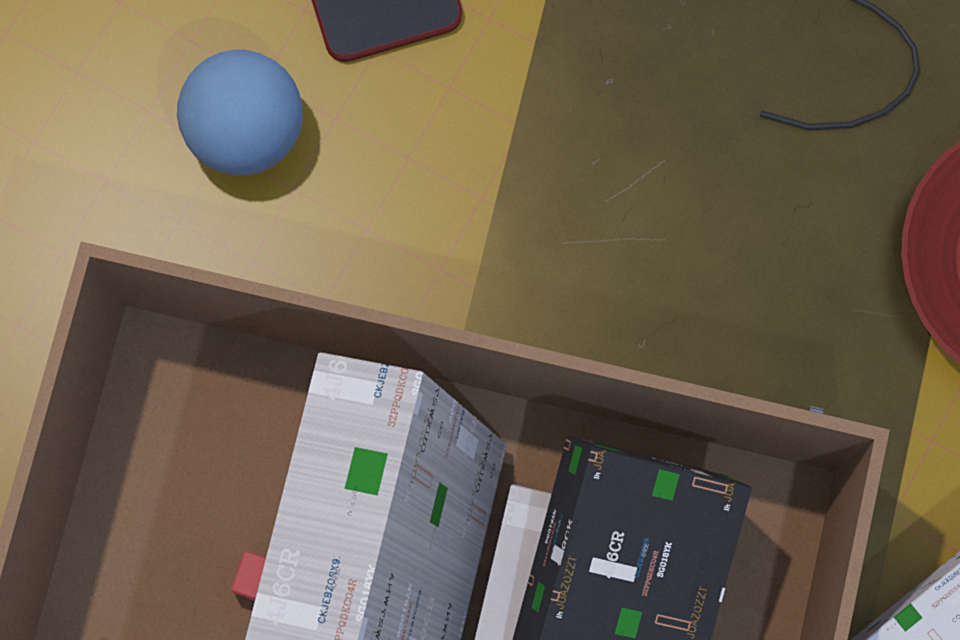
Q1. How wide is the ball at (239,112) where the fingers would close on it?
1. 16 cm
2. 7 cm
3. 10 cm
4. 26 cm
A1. 2.

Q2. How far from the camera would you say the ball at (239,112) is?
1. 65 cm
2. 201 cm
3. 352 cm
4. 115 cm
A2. 4.

